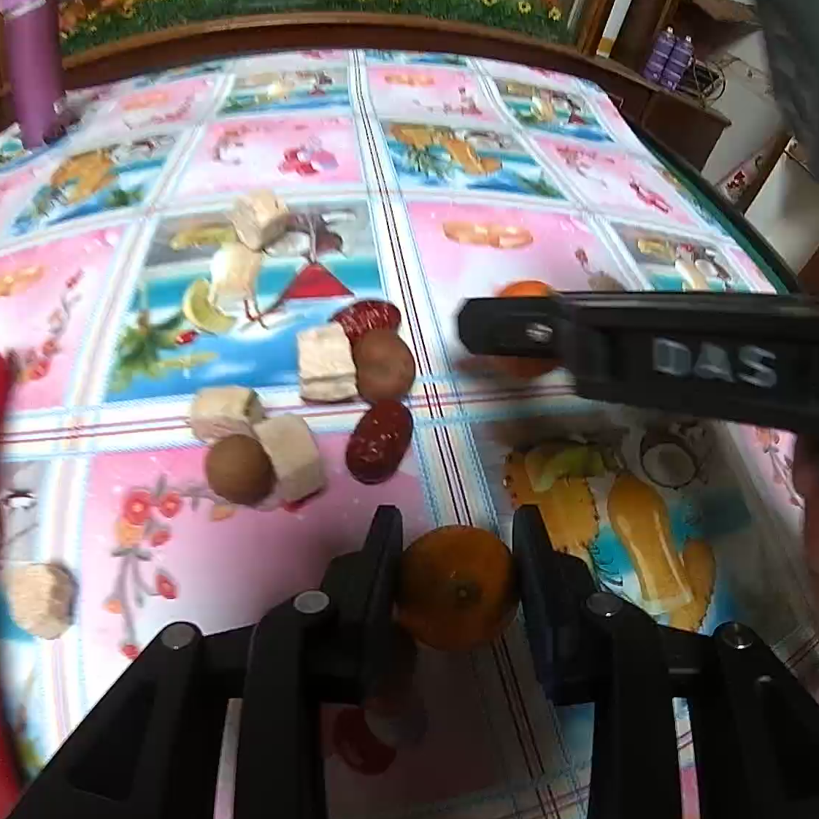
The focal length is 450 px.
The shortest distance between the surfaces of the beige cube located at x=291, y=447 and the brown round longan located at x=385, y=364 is 2.6 cm.
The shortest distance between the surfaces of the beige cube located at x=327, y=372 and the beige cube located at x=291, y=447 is 1.7 cm.
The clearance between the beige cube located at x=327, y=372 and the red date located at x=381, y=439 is 1.0 cm.
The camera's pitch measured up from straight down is 34°.
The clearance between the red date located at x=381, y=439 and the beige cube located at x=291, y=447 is 1.0 cm.
